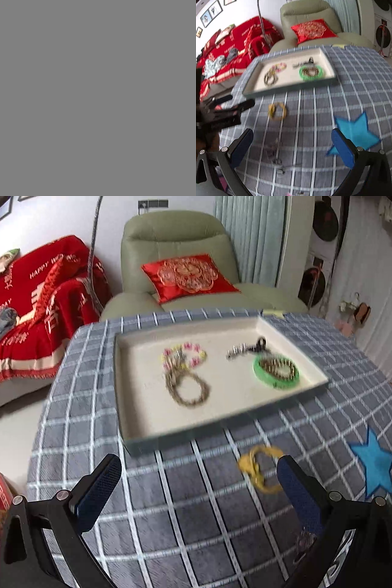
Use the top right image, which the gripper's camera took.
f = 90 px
distance from camera to the blue paper star at x=356, y=132? Answer: It's roughly 15.1 centimeters from the lens.
Estimate the distance that separates the cream tray at x=327, y=60 and point x=317, y=116. Answer: Approximately 18.8 centimeters.
What's the z-distance of the cream tray at x=327, y=60 from the camera? Answer: Looks like 27.3 centimeters.
Say how far the blue paper star at x=356, y=132 is from point x=261, y=144. Answer: Around 21.4 centimeters, point to point.
Which of point x=277, y=31 or point x=264, y=152 is the shorter distance from the camera? Answer: It's point x=264, y=152.
Distance, point x=253, y=71 to point x=250, y=174? Answer: Estimated: 36.6 centimeters.
Measure how much further back point x=261, y=80 is relative to point x=250, y=174. Answer: Just about 20.2 centimeters.
Of point x=253, y=71 and point x=317, y=116, which lies nearer to the camera? Answer: The closer one is point x=317, y=116.
